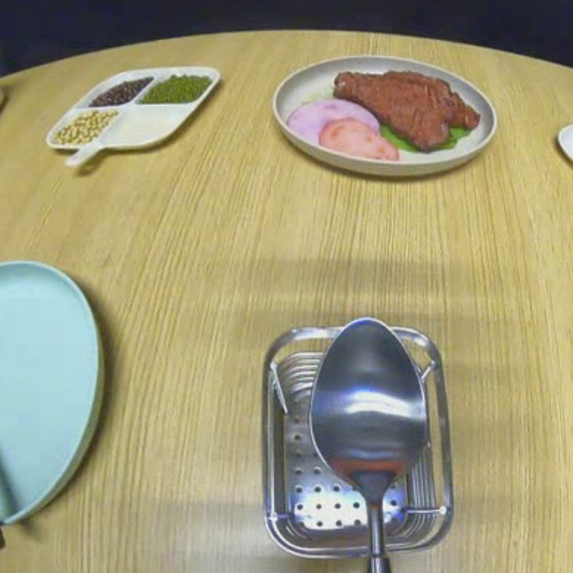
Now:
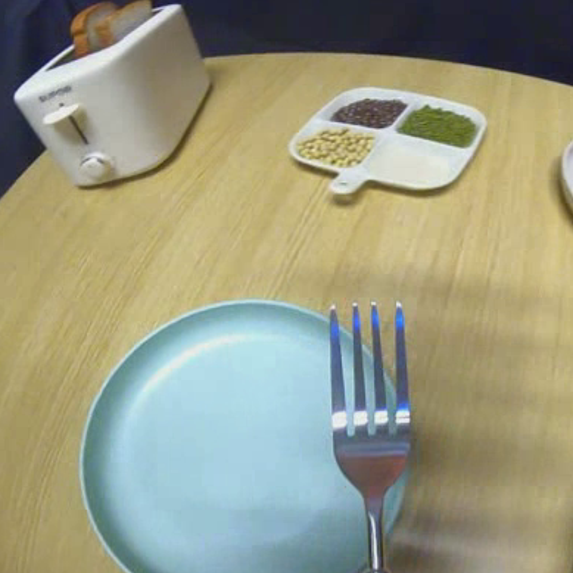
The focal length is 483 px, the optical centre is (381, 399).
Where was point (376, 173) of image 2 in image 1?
[110, 141]
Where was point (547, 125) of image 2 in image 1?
[287, 68]
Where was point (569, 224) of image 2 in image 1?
[281, 143]
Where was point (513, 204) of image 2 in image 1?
[232, 138]
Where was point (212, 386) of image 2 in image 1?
out of view
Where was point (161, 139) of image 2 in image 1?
out of view
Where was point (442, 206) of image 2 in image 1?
[167, 155]
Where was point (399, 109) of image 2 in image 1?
[146, 84]
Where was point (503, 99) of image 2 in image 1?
[253, 55]
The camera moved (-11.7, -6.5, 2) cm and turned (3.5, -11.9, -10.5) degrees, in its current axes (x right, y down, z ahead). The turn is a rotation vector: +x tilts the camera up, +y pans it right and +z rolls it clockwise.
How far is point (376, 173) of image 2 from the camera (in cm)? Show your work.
Match in image 1: (110, 141)
Lens distortion: too large to triangulate
Depth ~ 36.4 cm
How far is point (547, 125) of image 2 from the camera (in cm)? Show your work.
Match in image 1: (287, 68)
Lens distortion: too large to triangulate
Depth ~ 40.6 cm
